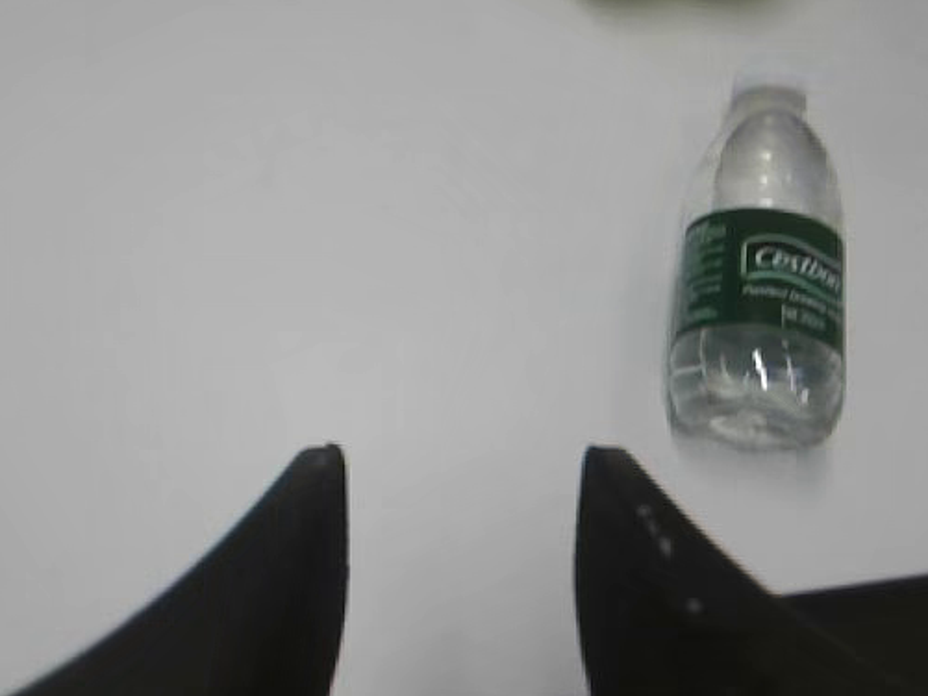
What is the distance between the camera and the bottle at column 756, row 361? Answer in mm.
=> 311
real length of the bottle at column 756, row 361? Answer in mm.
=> 153
